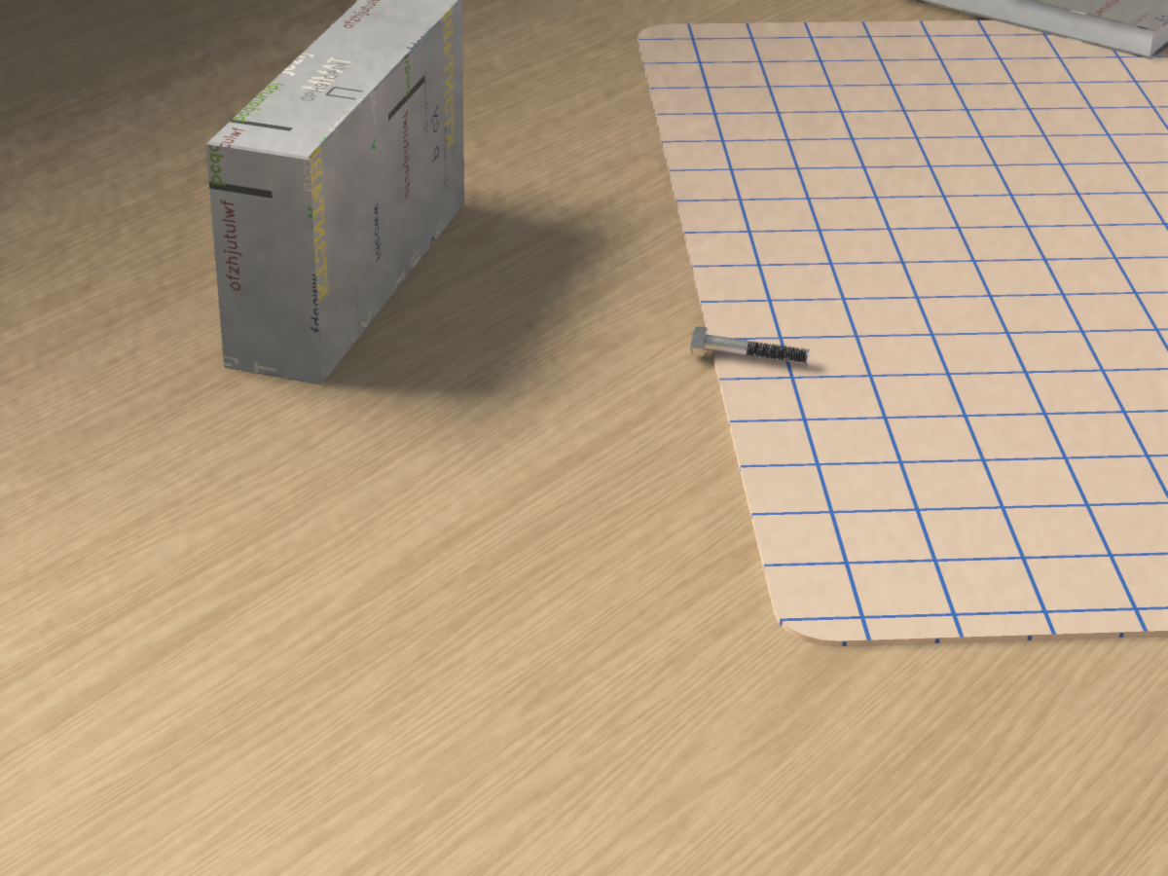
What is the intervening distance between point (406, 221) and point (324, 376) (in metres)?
0.088

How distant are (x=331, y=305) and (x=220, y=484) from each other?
8.7cm

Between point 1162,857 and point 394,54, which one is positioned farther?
point 394,54

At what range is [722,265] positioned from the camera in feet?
2.924

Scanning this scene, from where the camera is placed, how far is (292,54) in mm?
1068

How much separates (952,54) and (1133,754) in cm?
51.0

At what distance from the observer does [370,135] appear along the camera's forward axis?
2.677 ft

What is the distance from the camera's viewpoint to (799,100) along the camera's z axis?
1027 millimetres

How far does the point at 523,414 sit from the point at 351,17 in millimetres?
184

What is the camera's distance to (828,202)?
0.940 m

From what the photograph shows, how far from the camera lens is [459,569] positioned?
719 mm

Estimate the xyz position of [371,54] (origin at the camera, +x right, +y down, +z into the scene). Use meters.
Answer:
(-0.080, -0.143, 0.839)

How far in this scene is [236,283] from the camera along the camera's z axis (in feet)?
2.624

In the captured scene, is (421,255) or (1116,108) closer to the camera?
(421,255)

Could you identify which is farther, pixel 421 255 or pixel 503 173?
pixel 503 173

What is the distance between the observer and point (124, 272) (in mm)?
882

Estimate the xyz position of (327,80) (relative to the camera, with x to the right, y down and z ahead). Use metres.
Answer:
(-0.094, -0.131, 0.818)
